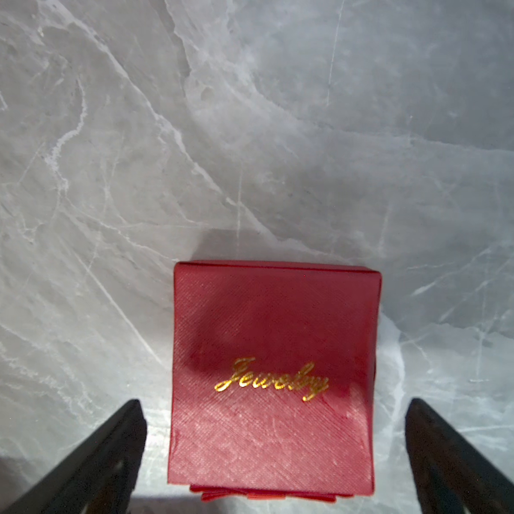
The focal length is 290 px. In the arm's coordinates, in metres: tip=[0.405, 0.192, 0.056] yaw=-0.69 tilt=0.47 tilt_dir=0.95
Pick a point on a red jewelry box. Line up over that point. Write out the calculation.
Red jewelry box: at (276, 325)
Going straight down, the gripper lands at: (277, 385)
Gap right in the picture ≈ -0.001 m
Gap up in the picture ≈ 0.023 m
Picture right, in the arm's axes = (cos(yaw), sin(yaw)) = (cos(-0.69), sin(-0.69)) = (0.771, -0.637)
Picture up, in the arm's axes = (-sin(yaw), cos(yaw)) = (0.637, 0.771)
Move = gap right × picture right + gap up × picture up = -0.001 × (0.771, -0.637) + 0.023 × (0.637, 0.771) = (0.014, 0.018) m
Goal = tip + move = (0.405, 0.192) + (0.014, 0.018) = (0.419, 0.210) m
Length of the move = √(0.014² + 0.018²) = 0.023 m
Lined up already (within 0.02 m)? 0.023 ≥ 0.02, so no
